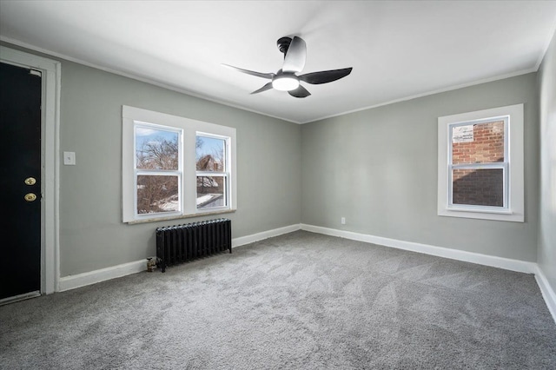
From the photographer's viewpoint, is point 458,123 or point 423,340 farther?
point 458,123

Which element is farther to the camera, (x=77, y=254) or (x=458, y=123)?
(x=458, y=123)

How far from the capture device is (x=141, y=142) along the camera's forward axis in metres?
3.25

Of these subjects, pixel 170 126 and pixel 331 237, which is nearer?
pixel 170 126

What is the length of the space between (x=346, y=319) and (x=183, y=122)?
3.24 metres

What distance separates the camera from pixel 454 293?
2.50 metres

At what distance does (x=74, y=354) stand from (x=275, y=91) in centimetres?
351

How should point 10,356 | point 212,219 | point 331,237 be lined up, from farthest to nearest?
point 331,237
point 212,219
point 10,356

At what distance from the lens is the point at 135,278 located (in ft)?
9.56

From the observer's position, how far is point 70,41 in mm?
2338

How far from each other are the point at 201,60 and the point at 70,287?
2874 mm

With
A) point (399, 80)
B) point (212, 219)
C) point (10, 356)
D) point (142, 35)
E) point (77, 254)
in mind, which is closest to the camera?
point (10, 356)

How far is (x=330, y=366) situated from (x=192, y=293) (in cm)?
158

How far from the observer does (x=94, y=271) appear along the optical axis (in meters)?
2.79

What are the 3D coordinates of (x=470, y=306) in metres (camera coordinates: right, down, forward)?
(1.79, 1.13, 2.24)

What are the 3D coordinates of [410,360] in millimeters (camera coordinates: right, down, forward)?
(865, 1144, 1577)

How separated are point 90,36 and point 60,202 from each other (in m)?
1.72

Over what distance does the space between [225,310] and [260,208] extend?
2.65 meters

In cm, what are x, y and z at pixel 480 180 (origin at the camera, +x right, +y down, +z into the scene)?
(289, -7, 345)

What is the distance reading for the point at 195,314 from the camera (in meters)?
2.12

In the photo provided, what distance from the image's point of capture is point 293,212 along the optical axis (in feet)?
17.9

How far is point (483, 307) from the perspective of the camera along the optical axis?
2.23m

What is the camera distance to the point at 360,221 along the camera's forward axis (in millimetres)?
4605
